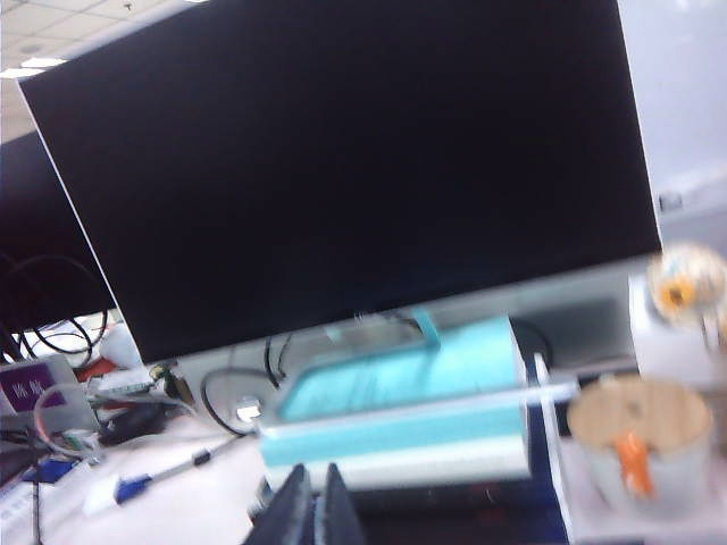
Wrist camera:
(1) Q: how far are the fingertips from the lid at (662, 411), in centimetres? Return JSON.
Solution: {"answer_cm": 41.0}
